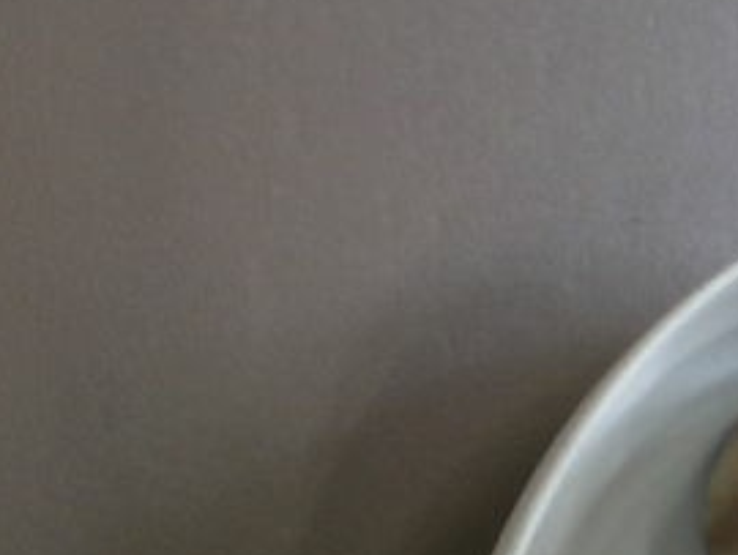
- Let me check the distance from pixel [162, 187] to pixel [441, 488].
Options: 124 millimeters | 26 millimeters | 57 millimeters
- 57 millimeters
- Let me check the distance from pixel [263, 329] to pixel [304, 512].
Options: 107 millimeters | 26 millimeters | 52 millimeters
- 26 millimeters
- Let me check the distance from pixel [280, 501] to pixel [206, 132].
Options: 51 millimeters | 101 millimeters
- 51 millimeters
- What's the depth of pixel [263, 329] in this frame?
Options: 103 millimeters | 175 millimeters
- 175 millimeters
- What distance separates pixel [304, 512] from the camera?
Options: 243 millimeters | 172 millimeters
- 172 millimeters
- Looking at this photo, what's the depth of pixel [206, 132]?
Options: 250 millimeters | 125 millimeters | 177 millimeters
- 177 millimeters
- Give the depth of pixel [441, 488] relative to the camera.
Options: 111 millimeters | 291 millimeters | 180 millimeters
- 180 millimeters
